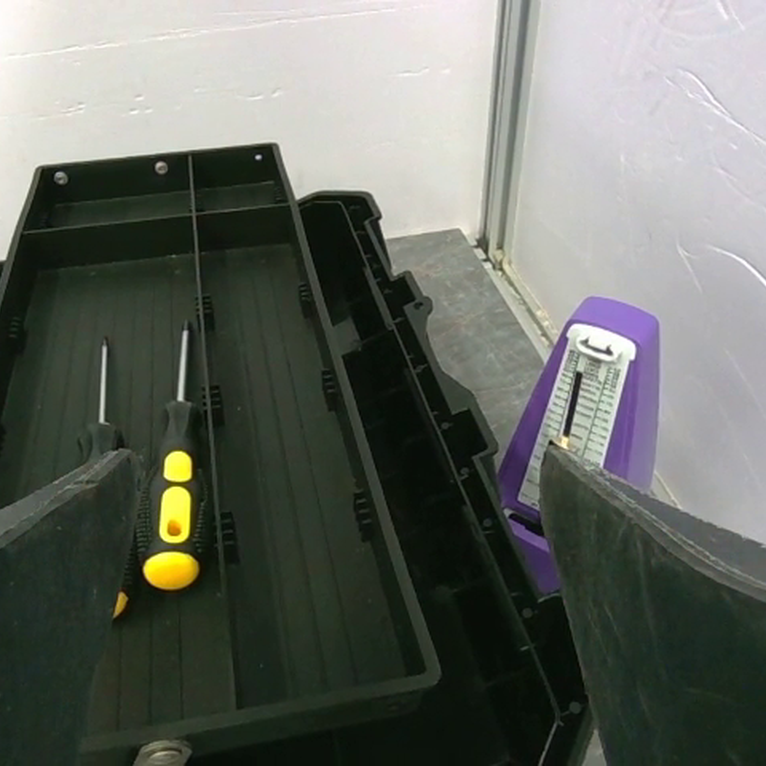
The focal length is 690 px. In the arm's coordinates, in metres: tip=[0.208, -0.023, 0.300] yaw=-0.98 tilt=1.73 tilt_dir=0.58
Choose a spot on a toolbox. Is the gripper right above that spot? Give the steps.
Toolbox: pixel (363, 637)
Going straight down, the gripper lands at: (363, 676)
Error right in the picture ≈ 0.000 m
Error up in the picture ≈ 0.012 m
Picture right, in the arm's axes = (cos(yaw), sin(yaw)) = (cos(-0.98), sin(-0.98)) = (0.557, -0.830)
Picture up, in the arm's axes = (-sin(yaw), cos(yaw)) = (0.830, 0.557)
Move = error right * picture right + error up * picture up = 0.000 * (0.557, -0.830) + 0.012 * (0.830, 0.557) = (0.010, 0.007) m
New position = tip + move = (0.208, -0.023) + (0.010, 0.007) = (0.218, -0.016) m
Length of the move = sqrt(0.010^2 + 0.007^2) = 0.012 m
Lined up (within 0.02 m)? 0.012 < 0.02, so yes
